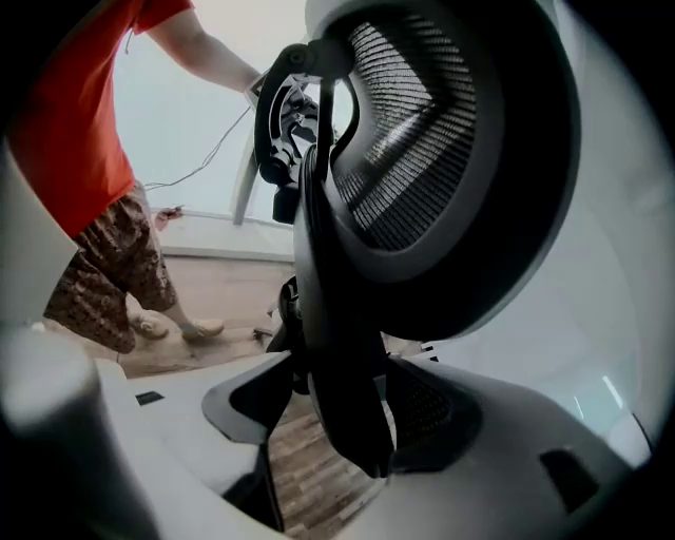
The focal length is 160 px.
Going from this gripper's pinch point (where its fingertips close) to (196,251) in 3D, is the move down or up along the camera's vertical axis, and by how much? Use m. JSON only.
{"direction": "up", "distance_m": 0.175}

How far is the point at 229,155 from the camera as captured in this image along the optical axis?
2.505 ft

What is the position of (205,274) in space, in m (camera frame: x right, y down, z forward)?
(-0.902, 0.038, 0.898)

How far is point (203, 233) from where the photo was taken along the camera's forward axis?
0.928 m

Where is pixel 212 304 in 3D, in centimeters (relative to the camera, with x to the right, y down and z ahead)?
(-78.9, 22.1, 83.9)

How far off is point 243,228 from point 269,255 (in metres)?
0.317

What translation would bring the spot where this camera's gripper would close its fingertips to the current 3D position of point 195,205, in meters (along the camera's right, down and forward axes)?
(-1.040, -0.525, 0.786)

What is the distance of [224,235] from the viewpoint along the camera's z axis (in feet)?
3.381

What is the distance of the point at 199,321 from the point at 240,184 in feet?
2.922

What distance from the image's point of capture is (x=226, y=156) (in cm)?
76.0

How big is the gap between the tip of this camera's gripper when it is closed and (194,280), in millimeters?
1184

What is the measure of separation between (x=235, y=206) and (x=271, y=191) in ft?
0.984

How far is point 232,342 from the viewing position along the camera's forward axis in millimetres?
791

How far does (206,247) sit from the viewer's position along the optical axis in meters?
0.909

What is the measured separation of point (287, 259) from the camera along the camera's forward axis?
4.487 feet

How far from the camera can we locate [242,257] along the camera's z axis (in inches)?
43.84

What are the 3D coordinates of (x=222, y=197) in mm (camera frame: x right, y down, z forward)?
(-843, -521, 951)

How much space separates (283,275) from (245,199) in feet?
2.164

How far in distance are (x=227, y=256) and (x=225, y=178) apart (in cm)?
55.5

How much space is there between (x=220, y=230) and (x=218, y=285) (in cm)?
42.5

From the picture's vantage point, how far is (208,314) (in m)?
0.789
